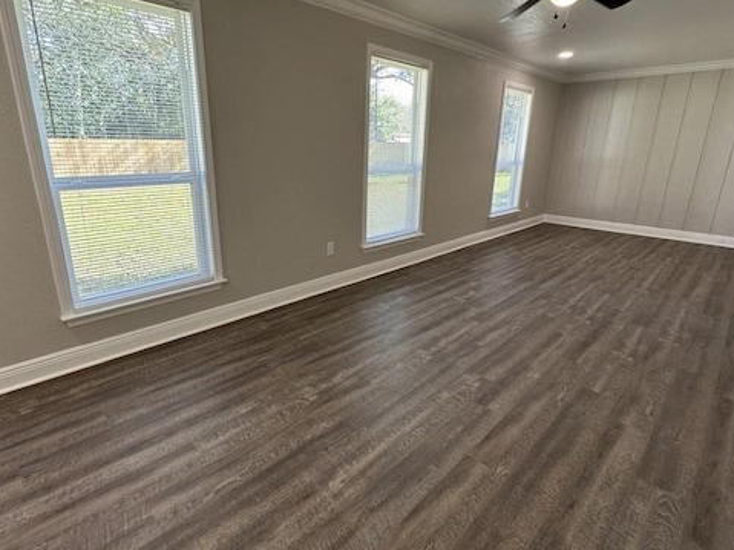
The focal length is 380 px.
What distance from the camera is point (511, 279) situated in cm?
412

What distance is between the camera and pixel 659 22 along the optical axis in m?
3.57

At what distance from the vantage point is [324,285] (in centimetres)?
359

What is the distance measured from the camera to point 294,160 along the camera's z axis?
3004mm

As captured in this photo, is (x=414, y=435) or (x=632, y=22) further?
(x=632, y=22)

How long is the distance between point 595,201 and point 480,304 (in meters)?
4.52

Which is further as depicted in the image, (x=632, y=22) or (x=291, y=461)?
(x=632, y=22)

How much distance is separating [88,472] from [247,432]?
67cm

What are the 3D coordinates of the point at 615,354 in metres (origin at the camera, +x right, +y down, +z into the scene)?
(1.65, 0.52, 2.72)

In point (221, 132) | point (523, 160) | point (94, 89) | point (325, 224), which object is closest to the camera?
point (94, 89)

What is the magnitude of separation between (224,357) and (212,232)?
2.92 feet

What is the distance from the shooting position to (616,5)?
2.37 m

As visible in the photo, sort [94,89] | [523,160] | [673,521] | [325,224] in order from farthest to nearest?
[523,160] → [325,224] → [94,89] → [673,521]

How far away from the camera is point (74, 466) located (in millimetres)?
1604

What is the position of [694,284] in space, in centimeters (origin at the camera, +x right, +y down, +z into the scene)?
(332, 7, 417)

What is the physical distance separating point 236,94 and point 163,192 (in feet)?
2.79

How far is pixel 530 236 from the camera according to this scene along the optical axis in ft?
19.9

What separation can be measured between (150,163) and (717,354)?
155 inches

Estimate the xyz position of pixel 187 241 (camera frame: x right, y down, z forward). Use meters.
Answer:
(-1.27, -0.24, 2.56)

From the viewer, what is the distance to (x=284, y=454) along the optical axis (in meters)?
1.74

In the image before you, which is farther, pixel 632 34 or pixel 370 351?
pixel 632 34

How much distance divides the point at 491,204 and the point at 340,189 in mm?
3048

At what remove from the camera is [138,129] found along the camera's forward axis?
2154 millimetres
